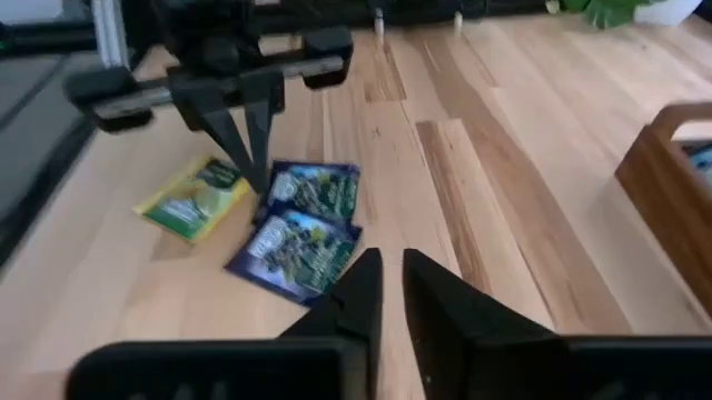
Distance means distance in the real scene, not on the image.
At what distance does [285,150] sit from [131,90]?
0.127 metres

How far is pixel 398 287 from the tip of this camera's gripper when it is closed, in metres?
0.127

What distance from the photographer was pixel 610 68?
0.396 metres

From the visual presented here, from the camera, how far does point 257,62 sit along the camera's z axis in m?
0.246

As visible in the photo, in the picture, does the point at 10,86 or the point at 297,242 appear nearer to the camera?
the point at 297,242

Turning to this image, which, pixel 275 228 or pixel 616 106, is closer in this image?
pixel 275 228

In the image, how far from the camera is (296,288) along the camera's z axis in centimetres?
22.9

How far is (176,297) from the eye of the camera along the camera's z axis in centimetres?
23.2

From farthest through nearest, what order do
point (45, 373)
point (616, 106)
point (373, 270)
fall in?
point (616, 106) → point (45, 373) → point (373, 270)

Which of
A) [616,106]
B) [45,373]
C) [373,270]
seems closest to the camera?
[373,270]

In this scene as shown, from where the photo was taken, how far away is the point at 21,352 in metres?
0.212

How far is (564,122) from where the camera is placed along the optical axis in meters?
0.336

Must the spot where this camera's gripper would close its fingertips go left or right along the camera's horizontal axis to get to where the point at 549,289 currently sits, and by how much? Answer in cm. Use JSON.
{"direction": "right", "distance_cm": 10.5}

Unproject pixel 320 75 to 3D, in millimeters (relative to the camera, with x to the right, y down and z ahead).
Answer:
(-33, -101, 291)

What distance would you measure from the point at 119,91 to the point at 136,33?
0.319 m

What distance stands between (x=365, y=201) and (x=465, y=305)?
213 mm

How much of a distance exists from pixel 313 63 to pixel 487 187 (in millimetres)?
165

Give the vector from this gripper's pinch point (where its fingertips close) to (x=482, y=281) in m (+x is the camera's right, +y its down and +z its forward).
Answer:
(0.066, 0.033, 0.121)

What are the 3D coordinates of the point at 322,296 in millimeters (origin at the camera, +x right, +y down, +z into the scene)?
(-25, 59, 226)

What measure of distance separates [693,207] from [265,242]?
0.872 feet

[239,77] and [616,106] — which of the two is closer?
[239,77]

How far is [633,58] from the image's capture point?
16.07 inches

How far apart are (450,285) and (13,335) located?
28.0 cm

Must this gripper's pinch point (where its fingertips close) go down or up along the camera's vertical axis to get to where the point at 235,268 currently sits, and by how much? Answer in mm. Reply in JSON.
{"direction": "down", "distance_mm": 26}

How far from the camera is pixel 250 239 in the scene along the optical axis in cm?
25.6

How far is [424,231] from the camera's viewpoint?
0.850ft

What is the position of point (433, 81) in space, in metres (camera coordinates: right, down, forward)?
(0.077, -0.130, 0.394)
